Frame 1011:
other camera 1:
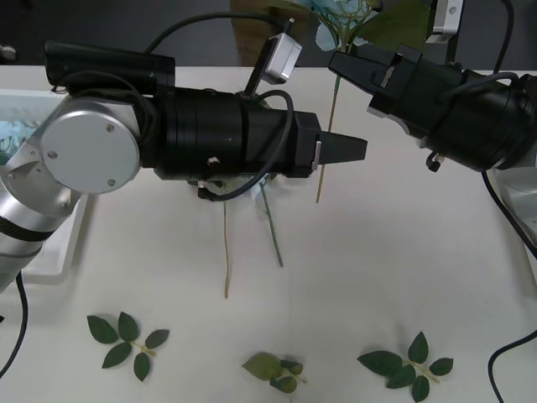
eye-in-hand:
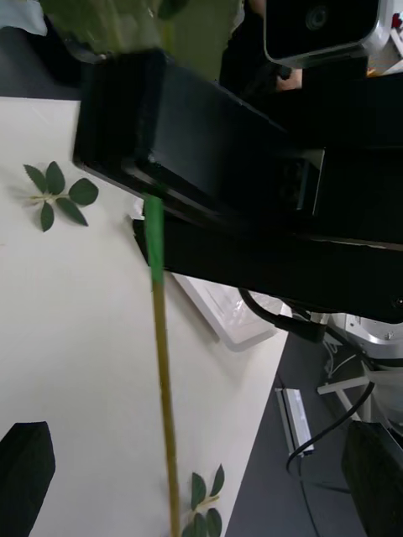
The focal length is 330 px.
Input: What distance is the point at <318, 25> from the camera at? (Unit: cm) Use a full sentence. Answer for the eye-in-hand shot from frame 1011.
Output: Measured from the camera, the point at <318, 25> is 11.9 centimetres away.
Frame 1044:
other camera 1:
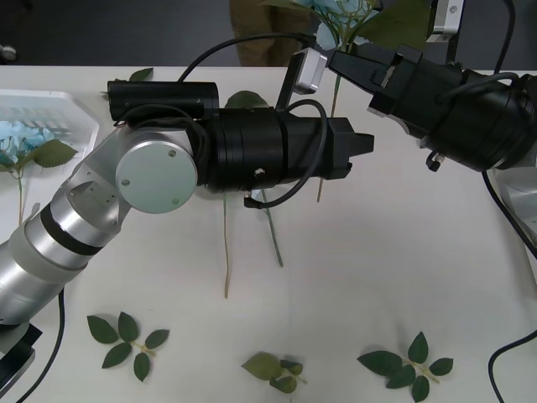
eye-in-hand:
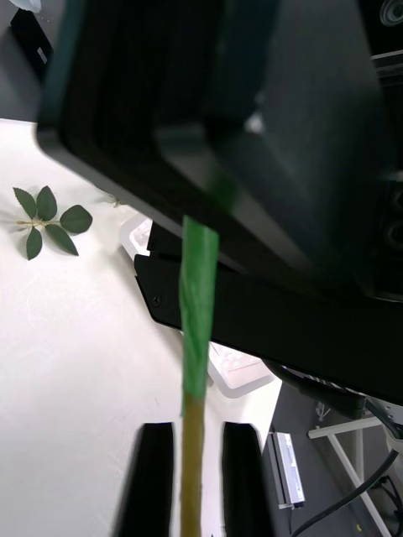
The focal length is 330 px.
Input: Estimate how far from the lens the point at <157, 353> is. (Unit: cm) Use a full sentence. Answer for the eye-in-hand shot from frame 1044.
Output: The distance from the camera to the point at <157, 353> comes out to 53.2 centimetres.
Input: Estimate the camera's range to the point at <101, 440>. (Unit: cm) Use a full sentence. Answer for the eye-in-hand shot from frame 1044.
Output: From the lens, the point at <101, 440> is about 39.0 centimetres away.
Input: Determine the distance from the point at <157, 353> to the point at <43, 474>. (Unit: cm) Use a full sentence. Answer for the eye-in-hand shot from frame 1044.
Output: The real-world distance between the point at <157, 353> and the point at <43, 474> is approximately 23.4 centimetres.
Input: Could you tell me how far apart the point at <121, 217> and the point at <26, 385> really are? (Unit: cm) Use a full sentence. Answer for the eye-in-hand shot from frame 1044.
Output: The distance separating the point at <121, 217> and the point at <26, 385> is roughly 34.8 centimetres.
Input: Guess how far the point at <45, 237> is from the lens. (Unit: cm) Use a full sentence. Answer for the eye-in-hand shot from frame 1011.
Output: The distance from the camera to the point at <45, 237> comes out to 45.9 centimetres.
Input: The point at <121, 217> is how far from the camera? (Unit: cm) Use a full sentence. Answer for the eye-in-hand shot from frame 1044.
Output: Along the camera's viewing axis, the point at <121, 217> is 61.6 centimetres out.
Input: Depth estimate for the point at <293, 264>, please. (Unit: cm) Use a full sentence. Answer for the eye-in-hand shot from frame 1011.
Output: Measured from the camera, the point at <293, 264> is 11.2 centimetres away.
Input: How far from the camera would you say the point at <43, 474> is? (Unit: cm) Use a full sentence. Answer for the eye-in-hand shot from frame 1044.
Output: The image puts the point at <43, 474> at a depth of 32.6 centimetres.
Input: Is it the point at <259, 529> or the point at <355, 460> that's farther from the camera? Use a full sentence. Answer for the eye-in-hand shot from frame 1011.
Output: Looking at the point at <259, 529> and the point at <355, 460>, the one further back is the point at <259, 529>.
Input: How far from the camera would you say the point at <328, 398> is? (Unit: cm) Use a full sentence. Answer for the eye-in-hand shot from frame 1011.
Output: The z-distance from the camera to the point at <328, 398> is 271.8 centimetres.
